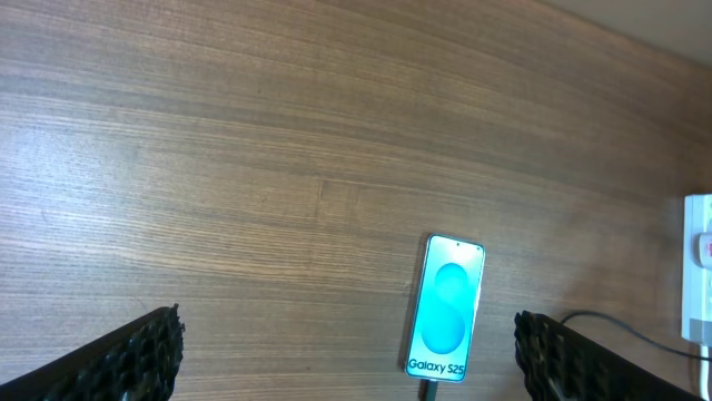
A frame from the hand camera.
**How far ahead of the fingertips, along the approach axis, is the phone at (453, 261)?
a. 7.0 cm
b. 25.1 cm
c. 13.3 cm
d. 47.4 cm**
b

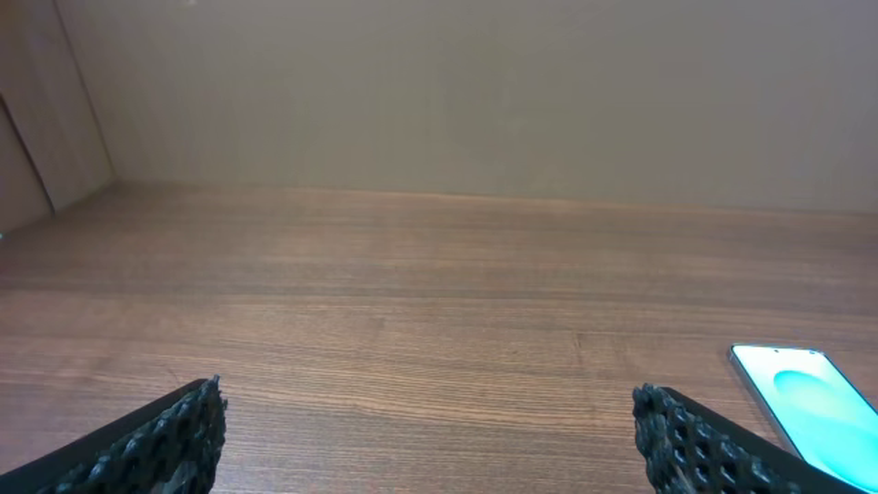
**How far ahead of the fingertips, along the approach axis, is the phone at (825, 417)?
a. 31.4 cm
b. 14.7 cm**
b

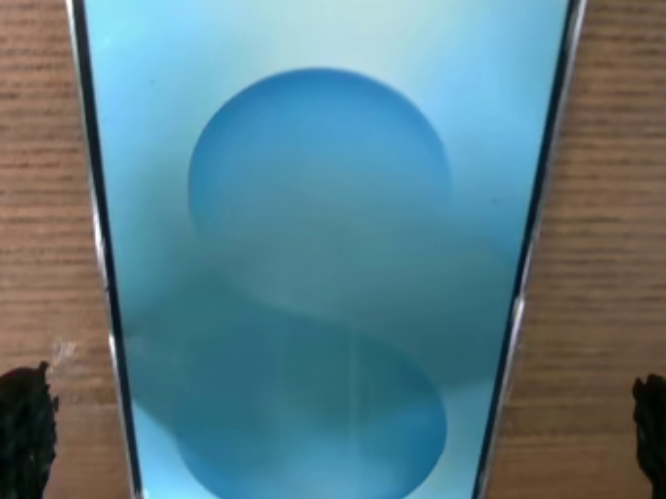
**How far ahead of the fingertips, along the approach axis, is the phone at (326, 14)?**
2.4 cm

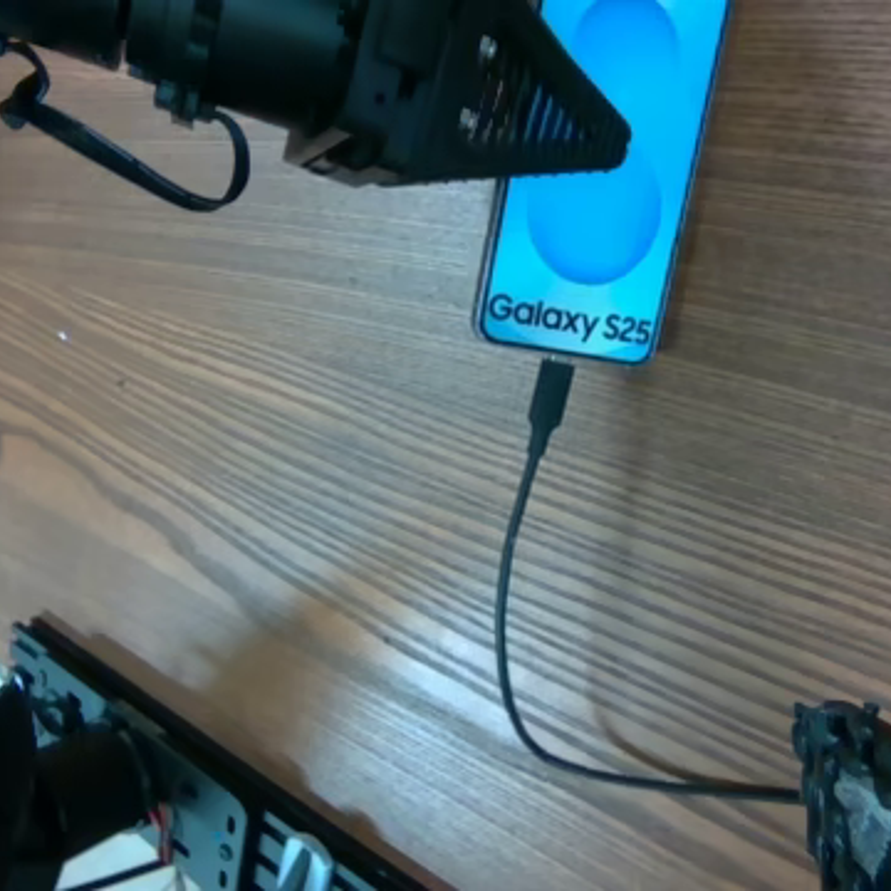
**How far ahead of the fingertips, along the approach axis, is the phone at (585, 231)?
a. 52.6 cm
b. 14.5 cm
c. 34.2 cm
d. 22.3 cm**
d

